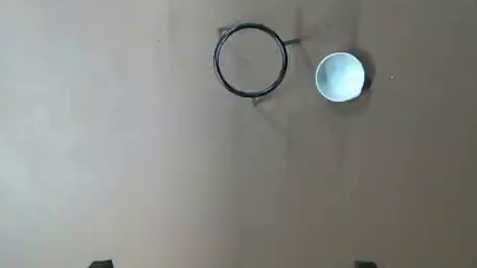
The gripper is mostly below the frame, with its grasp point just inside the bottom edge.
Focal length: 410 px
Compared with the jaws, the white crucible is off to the right.
